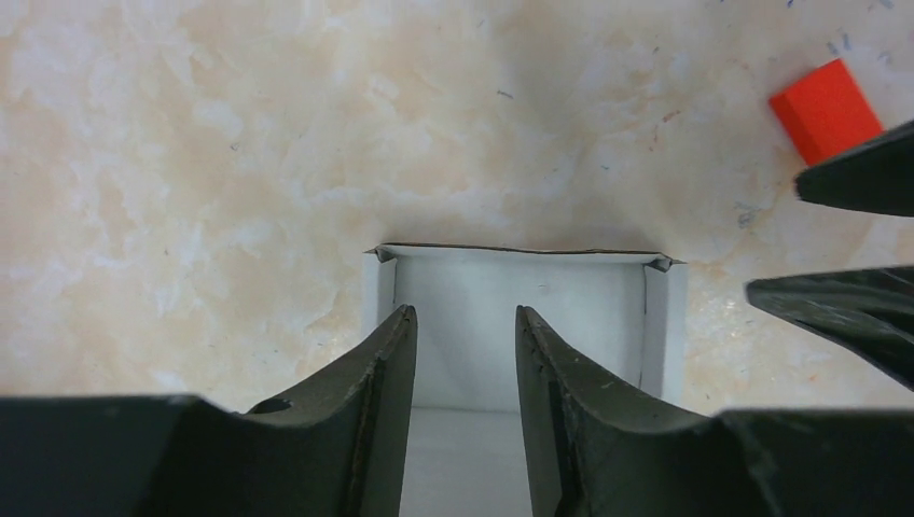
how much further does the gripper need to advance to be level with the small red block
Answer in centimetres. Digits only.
8.1

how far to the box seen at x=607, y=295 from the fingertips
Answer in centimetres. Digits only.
9.0

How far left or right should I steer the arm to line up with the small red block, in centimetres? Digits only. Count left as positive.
-14.5

